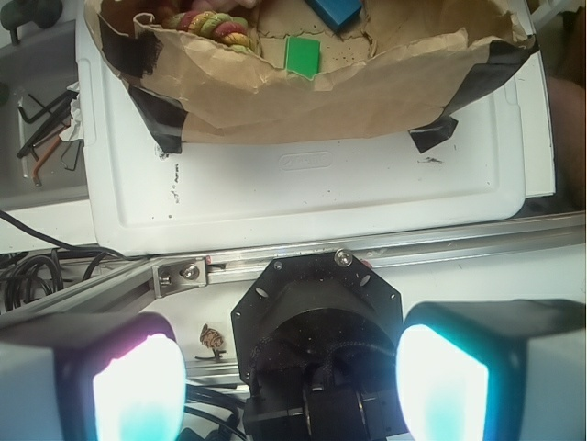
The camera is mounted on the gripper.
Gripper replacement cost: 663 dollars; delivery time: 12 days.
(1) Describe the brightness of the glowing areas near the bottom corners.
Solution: Very bright and overexposed
(2) Quick sanity check: the spot at column 409, row 208 more than 10 cm out from the camera? Write 1 for yes and 0 for no.
Solution: 1
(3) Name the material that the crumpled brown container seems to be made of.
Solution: Brown paper
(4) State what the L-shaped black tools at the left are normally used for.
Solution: They are normally used for turning screws or bolts with hexagonal sockets.
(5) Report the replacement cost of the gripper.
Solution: The gripper replacement cost is 663 dollars.
(6) Need depth of the spot at column 524, row 117 from the camera.
Solution: Looks like 27.7 cm.
